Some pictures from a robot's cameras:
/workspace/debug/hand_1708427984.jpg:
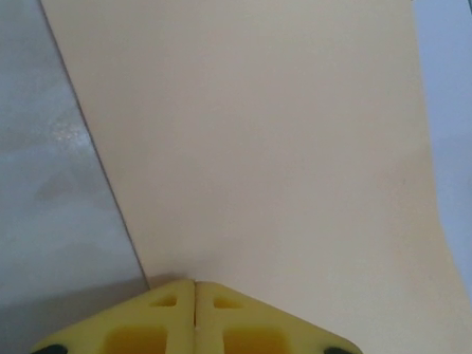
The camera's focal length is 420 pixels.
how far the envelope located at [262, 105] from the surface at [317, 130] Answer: Roughly 19 millimetres in a straight line.
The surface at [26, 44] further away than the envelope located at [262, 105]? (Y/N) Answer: N
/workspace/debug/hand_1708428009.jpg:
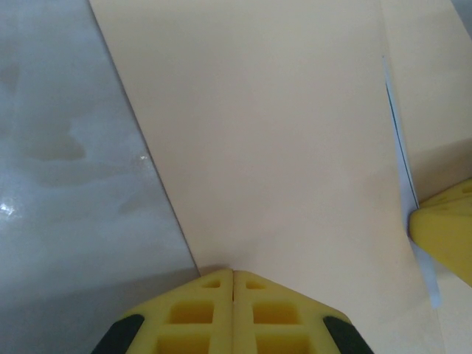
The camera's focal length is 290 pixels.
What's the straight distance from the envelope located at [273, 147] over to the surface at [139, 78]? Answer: Best guess: 47 millimetres.
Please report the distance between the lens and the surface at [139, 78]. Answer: About 78 millimetres.
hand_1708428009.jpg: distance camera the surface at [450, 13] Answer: Approximately 139 millimetres.
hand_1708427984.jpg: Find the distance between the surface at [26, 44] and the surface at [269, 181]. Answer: They're about 63 millimetres apart.
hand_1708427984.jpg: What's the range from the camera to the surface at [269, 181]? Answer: Looks like 105 millimetres.
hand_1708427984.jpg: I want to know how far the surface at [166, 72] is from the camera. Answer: The depth is 87 millimetres.
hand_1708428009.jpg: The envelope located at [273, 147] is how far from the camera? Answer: Looks like 99 millimetres.
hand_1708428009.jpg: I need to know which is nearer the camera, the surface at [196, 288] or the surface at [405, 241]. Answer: Looks like the surface at [196, 288].
